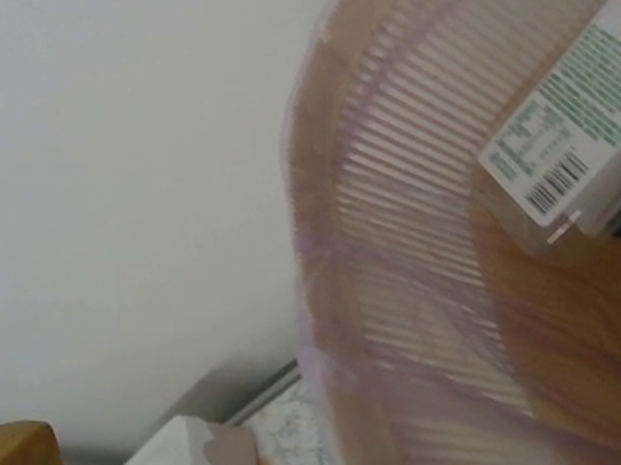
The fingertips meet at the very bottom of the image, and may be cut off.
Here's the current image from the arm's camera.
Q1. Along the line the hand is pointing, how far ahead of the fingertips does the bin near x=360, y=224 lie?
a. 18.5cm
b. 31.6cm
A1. a. 18.5cm

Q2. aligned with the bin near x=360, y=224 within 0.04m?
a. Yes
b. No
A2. b. No

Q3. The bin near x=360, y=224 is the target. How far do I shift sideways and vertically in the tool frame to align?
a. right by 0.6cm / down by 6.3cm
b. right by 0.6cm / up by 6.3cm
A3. a. right by 0.6cm / down by 6.3cm

